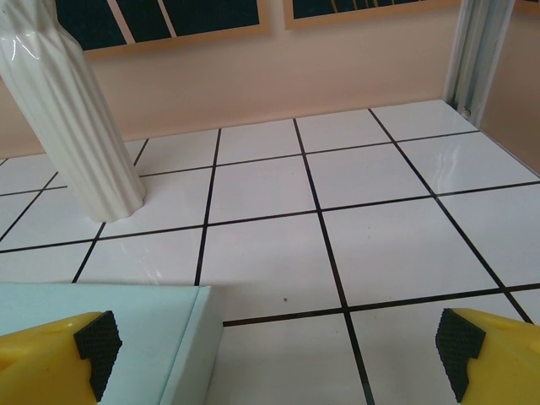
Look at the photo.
Point (402, 326) is how far from the camera?
approx. 19.6 cm
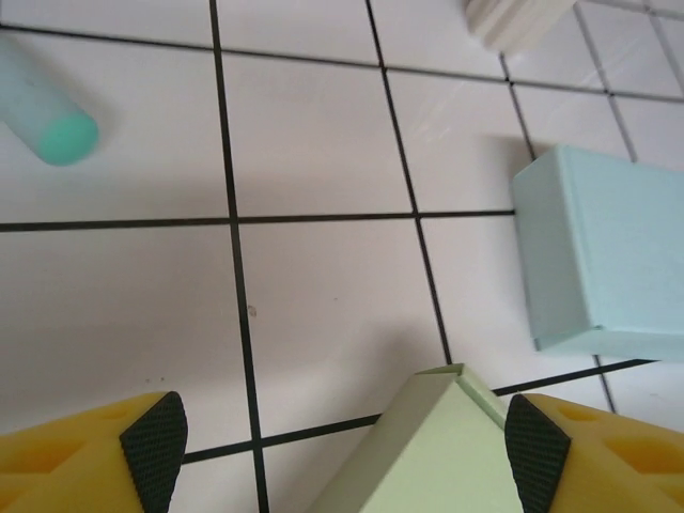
Point (21, 220) is how far from the camera?
approx. 17.3 cm
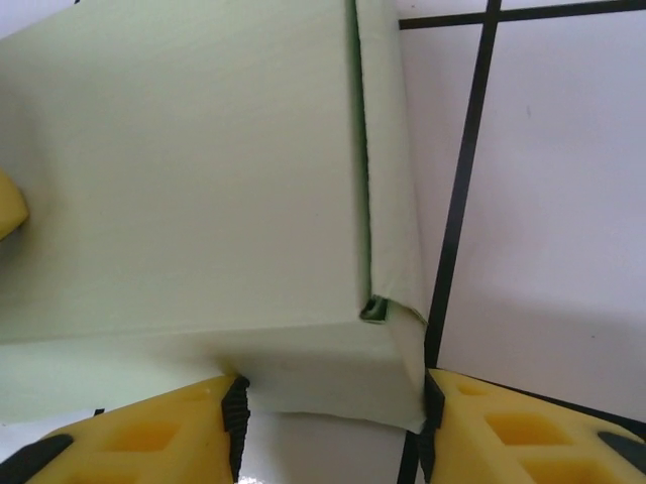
Point (504, 441) is how far from the camera?
approx. 7.1 cm
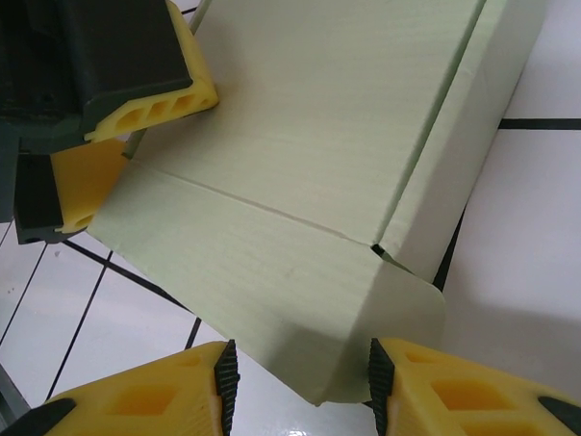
Point (38, 159) is how far from the camera?
approx. 17.8 cm
